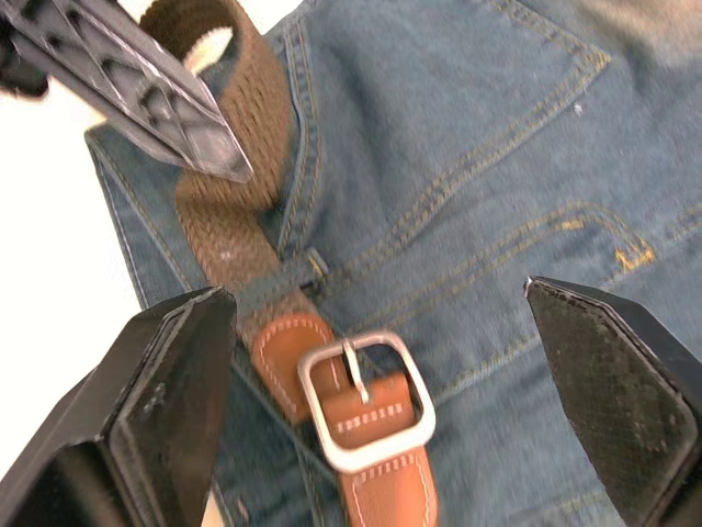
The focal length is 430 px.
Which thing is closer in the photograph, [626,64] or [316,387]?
[316,387]

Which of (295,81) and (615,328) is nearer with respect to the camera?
(615,328)

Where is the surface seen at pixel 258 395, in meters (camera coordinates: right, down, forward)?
(-0.036, 0.054, 0.171)

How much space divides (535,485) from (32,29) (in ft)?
0.718

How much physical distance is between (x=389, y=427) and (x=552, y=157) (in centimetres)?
15.4

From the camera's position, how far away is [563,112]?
22.5 cm

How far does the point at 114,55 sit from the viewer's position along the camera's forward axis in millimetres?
116

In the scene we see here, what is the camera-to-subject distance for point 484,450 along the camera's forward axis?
0.541ft

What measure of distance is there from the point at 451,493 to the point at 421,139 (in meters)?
0.158

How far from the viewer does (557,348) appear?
8.8cm

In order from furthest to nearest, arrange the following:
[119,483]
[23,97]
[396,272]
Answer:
[396,272] → [23,97] → [119,483]

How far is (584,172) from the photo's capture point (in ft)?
0.691

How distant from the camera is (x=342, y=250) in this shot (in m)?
0.195

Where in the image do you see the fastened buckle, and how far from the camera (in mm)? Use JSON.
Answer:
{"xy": [369, 401], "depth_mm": 150}

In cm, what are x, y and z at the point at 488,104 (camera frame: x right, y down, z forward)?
(7.4, -8.2, 22.8)

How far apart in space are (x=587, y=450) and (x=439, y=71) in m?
0.209

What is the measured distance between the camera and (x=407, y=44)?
0.240 m

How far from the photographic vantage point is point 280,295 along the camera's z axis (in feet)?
0.580
